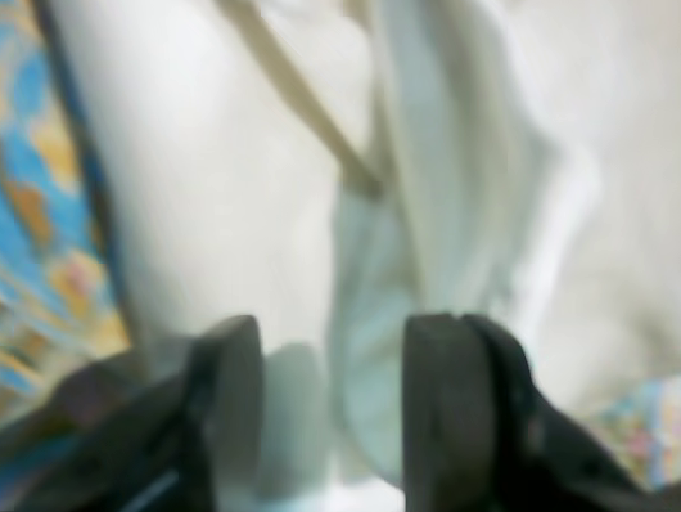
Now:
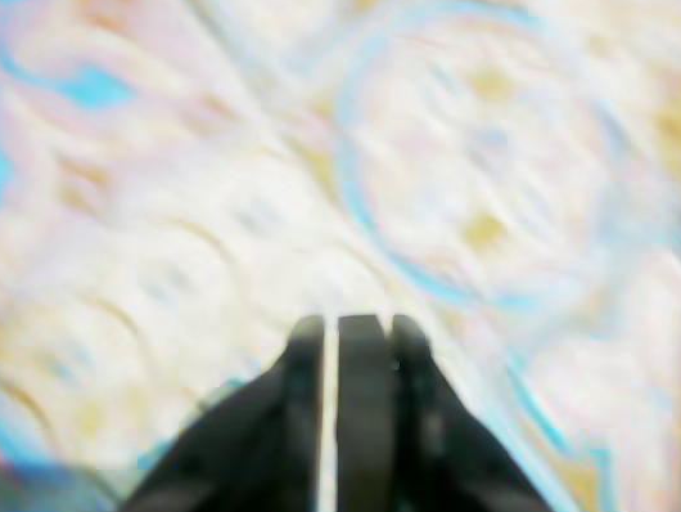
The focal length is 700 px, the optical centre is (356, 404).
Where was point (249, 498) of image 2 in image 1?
on the gripper
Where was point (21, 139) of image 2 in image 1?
out of view
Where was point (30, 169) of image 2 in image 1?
out of view
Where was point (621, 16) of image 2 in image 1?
out of view
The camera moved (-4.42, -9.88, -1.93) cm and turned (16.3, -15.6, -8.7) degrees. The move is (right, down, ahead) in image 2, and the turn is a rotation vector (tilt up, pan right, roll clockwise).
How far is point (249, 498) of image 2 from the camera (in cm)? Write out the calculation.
In image 1: it moves with the camera, so can't triangulate
Depth ≈ 8.8 cm
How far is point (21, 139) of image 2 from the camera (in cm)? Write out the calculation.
In image 1: out of view, so can't triangulate
Depth ≈ 15.7 cm
